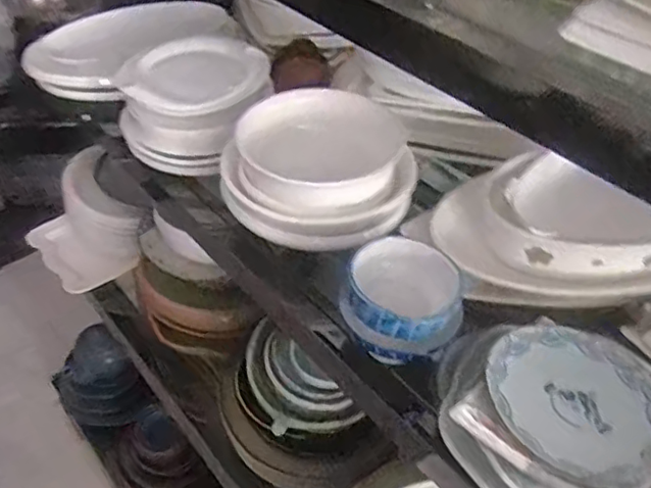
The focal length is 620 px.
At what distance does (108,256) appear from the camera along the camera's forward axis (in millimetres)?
1275

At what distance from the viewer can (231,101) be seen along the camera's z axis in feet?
2.891

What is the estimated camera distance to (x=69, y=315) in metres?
2.383

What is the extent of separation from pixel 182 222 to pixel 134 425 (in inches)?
29.21

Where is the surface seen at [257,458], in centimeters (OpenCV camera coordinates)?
(-10.3, 32.5, 92.7)

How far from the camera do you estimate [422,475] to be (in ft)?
2.582

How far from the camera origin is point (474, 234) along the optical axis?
78.6 centimetres

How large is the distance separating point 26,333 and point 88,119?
871 millimetres

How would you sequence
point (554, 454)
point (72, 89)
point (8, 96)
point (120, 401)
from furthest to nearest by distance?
point (8, 96)
point (120, 401)
point (72, 89)
point (554, 454)

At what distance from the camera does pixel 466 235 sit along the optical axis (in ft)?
2.590

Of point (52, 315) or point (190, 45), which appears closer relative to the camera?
point (190, 45)

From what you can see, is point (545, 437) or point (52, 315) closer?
point (545, 437)

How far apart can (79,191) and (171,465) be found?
67.7 cm

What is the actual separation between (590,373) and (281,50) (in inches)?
28.37

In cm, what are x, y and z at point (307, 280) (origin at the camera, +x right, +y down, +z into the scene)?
(-3.3, 6.5, 111.3)

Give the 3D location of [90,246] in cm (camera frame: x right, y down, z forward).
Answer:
(-50.1, 0.5, 129.2)

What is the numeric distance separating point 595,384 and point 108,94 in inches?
35.29

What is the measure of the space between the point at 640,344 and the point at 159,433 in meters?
1.135

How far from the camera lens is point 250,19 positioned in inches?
47.45

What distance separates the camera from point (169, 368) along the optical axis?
58.12 inches

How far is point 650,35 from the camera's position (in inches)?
18.97

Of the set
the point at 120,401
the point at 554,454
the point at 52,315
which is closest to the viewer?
the point at 554,454

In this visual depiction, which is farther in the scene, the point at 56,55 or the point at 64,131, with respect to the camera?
the point at 64,131
